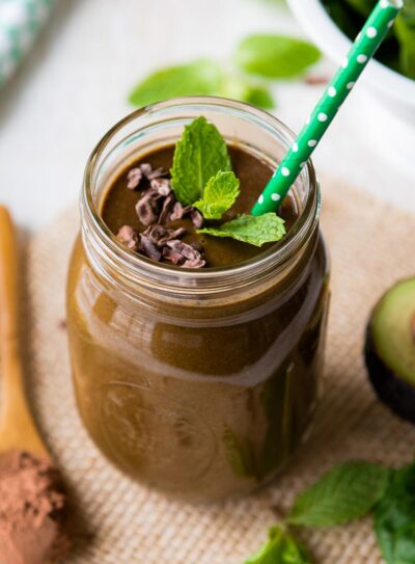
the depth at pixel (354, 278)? 56.9 cm
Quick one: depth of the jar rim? 41.5 cm
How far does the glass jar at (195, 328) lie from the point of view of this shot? 43.4 cm
